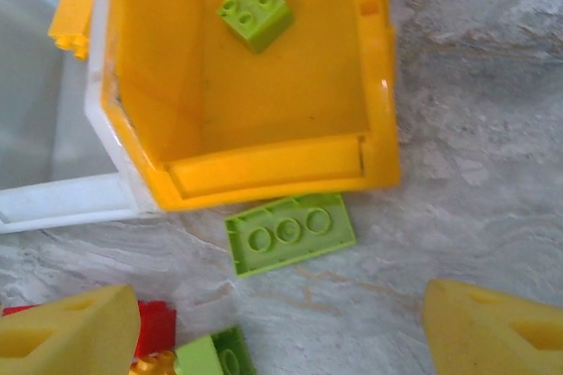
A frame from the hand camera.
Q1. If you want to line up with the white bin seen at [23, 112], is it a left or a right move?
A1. Left

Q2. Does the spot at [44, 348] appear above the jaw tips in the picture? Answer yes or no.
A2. No

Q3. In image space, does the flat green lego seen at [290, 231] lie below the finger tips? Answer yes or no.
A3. No

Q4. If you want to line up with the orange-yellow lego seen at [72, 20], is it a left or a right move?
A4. Left

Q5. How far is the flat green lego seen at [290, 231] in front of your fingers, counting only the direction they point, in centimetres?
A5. Approx. 9.6 cm

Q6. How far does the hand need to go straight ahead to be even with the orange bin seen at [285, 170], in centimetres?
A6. Approx. 8.9 cm

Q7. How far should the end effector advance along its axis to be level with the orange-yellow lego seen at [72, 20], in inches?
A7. Approx. 8.1 in

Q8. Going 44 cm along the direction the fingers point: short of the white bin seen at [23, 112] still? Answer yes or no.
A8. No

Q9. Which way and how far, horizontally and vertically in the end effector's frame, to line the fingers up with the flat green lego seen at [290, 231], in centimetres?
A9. 0.7 cm to the right / 5.0 cm down

